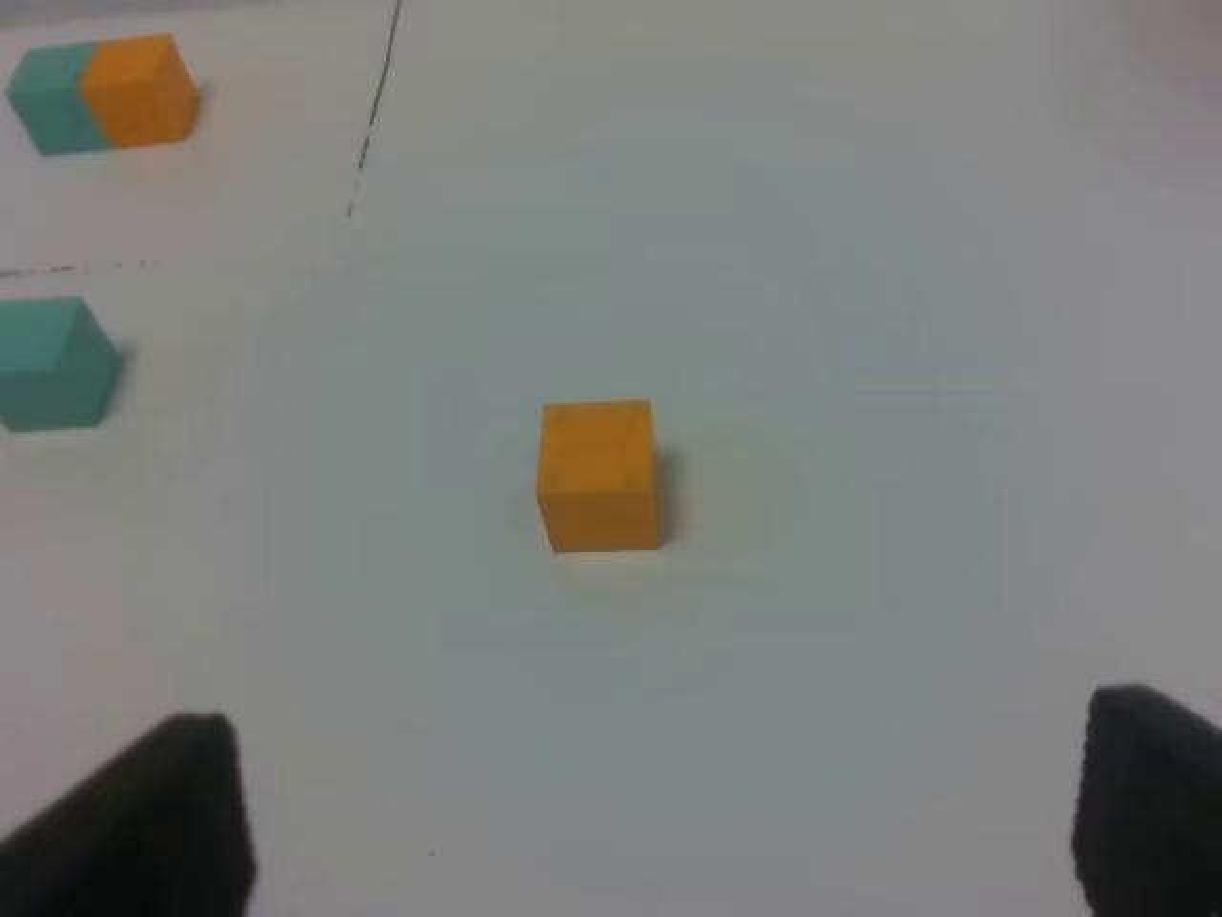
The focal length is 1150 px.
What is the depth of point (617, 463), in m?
0.407
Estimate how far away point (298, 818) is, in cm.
37.8
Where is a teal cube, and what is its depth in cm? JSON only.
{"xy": [56, 365], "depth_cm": 46.4}
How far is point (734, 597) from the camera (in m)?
0.416
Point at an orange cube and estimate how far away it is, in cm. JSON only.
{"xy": [596, 476], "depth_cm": 40.4}
